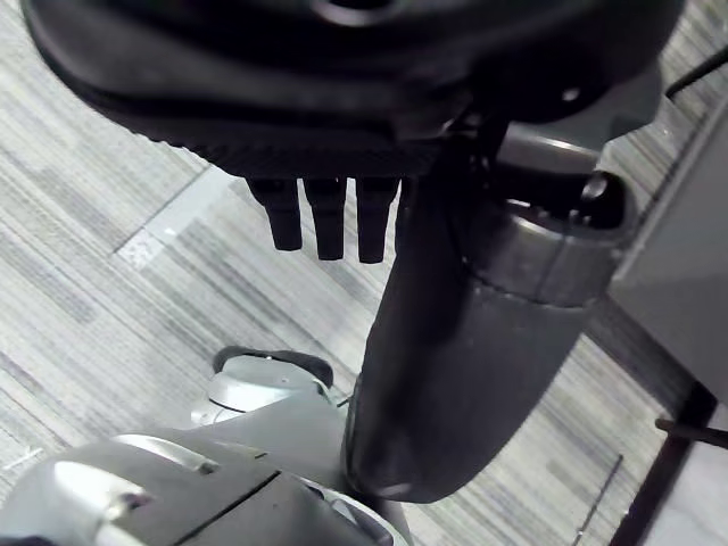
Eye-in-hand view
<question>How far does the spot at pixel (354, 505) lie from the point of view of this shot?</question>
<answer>0.118 meters</answer>
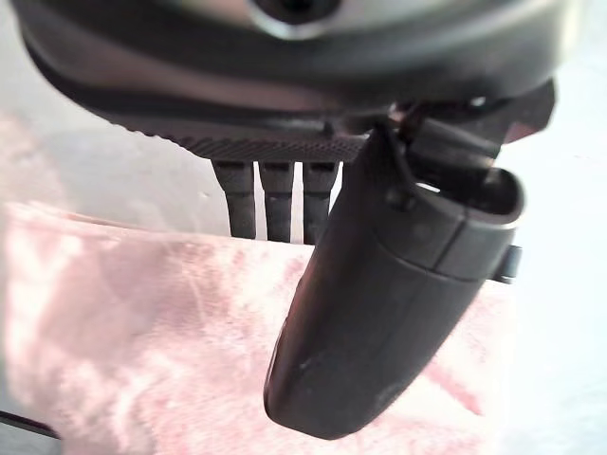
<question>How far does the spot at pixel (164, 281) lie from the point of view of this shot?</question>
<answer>0.185 meters</answer>
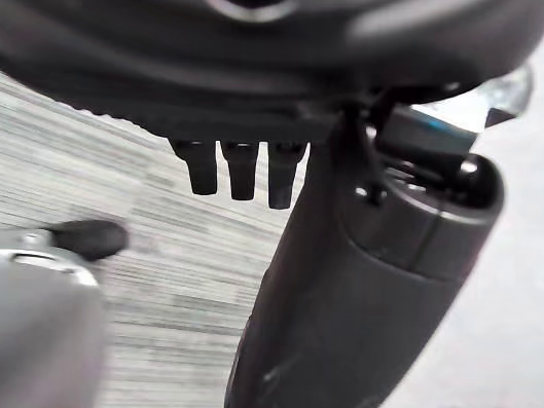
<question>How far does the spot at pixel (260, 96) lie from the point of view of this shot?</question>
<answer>0.050 meters</answer>
